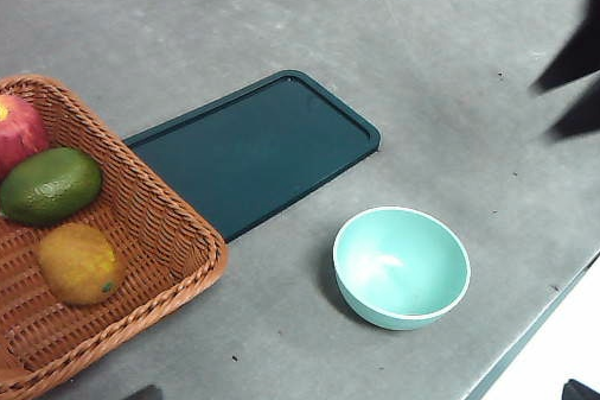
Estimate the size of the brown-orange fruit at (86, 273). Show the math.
Physical size ≈ 6.6 cm
Edges: (54, 229), (105, 299)
Apparent size = √((105 − 54)² + (299 − 229)²) = 87 px
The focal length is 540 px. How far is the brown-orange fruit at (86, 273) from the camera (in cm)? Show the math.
Depth = focal length × physical size / apparent size = 540 × 6.6 / 87 = 41.0 cm
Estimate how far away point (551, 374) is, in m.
0.487
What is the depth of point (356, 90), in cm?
67.8
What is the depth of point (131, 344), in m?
0.430
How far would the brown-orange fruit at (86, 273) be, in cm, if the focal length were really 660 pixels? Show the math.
Depth = focal length × physical size / apparent size = 660 × 6.6 / 87 = 50.1 cm
